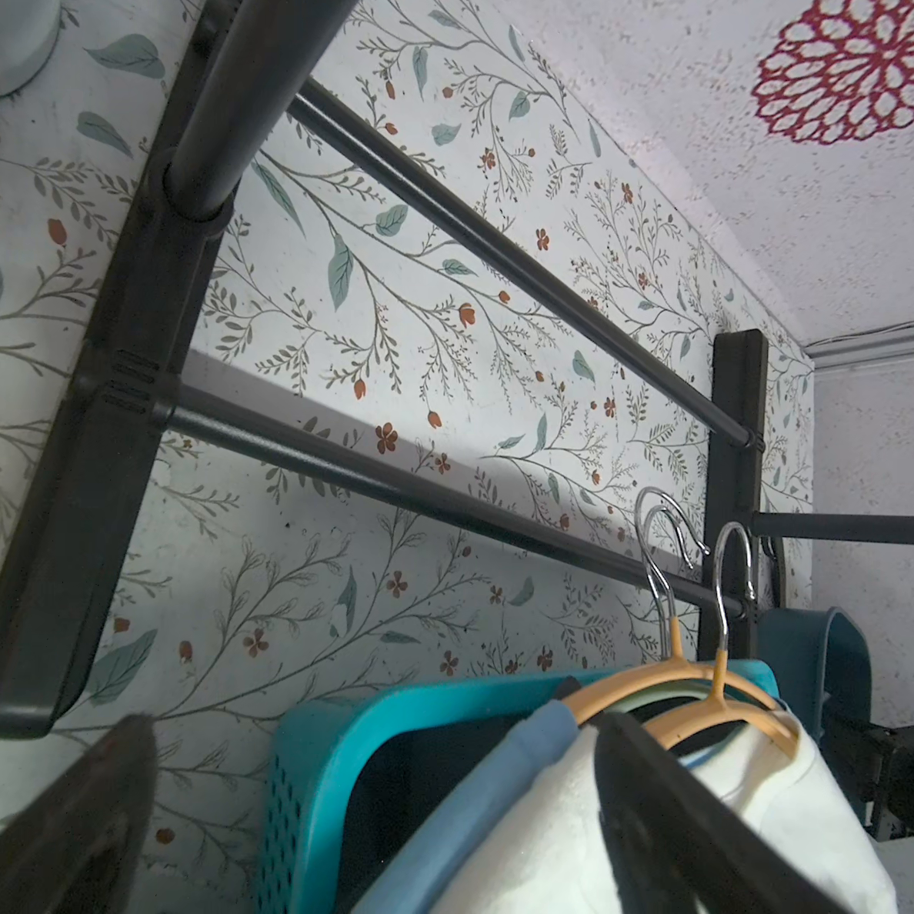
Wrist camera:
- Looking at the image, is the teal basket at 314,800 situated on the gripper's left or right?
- Left
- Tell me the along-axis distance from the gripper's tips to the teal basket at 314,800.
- 25 millimetres
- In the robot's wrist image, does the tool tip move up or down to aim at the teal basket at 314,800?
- Down
